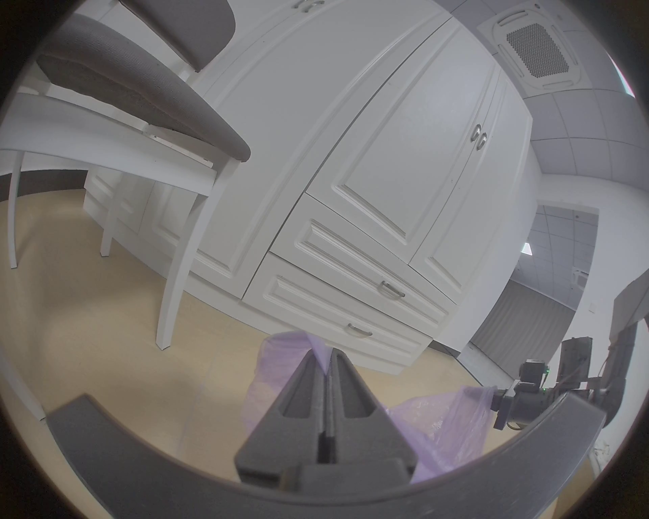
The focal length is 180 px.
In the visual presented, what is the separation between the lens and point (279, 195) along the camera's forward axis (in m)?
0.427

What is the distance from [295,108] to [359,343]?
30.50 inches

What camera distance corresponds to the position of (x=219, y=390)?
0.937 ft

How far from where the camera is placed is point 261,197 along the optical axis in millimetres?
421

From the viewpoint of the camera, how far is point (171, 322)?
0.272 meters

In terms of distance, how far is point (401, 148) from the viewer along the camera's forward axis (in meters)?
0.435

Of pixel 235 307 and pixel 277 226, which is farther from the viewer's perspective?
pixel 235 307

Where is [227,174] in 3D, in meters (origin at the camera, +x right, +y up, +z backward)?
(-0.142, 0.127, -0.221)

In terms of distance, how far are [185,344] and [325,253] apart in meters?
0.430

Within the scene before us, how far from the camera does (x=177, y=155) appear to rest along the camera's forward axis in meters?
0.136

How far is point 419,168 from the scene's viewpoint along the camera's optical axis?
461mm

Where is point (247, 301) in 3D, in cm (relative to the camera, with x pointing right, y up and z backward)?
(-23.2, -12.5, -49.6)

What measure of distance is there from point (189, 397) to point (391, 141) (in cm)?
78.3

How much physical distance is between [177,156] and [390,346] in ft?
2.661

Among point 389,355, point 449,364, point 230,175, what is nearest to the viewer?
point 230,175

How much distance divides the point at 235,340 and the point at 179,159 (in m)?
0.461

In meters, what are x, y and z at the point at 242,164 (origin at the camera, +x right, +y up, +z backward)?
(-0.209, 0.245, -0.388)

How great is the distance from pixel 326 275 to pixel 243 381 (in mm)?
353

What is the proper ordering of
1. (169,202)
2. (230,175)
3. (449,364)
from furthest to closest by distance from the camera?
1. (449,364)
2. (169,202)
3. (230,175)

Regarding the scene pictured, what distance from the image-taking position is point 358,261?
50.8 cm

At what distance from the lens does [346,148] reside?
41.6cm

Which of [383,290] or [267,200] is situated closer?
[267,200]

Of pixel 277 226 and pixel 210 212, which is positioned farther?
pixel 277 226
